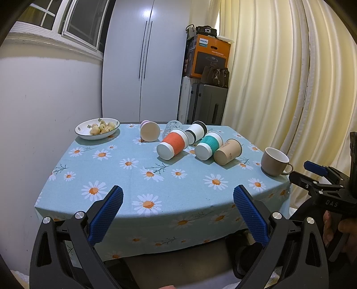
**Question:** the suitcase @ (207,107) or the black-and-white cup @ (196,132) nearer to camera
**Answer:** Pretty sure it's the black-and-white cup.

**Question:** How far off is the beige mug @ (275,161) from whoever took this picture? Answer in centimeters.
**Answer:** 35.4 centimeters, roughly.

**Question:** please estimate depth for the pink cup @ (150,130)
Answer in centimeters.
**Answer:** 48.8 centimeters or so.

**Question:** Of the tan paper cup @ (228,152) and the daisy tablecloth @ (134,178), which sits deeper in the scene?
**Answer:** The tan paper cup is more distant.

**Question:** How far is the beige mug @ (275,161) from the black-and-white cup @ (196,132)? Answer in centimeters.
**Answer:** Estimated: 30.0 centimeters.

**Question:** Give me the range from the camera to the orange-sleeved cup @ (173,147). Answer in centimeters.
**Answer:** I'd say 39.5 centimeters.

**Question:** When you look at this picture and think about how far things are from the camera, which would you say is nearer, pixel (191,145) or the teal-sleeved cup @ (209,145)?
**Answer:** The teal-sleeved cup @ (209,145) is closer.

**Question:** Depth ordering question: pixel (73,87) in front of pixel (109,106) relative to the camera?
**Answer:** yes

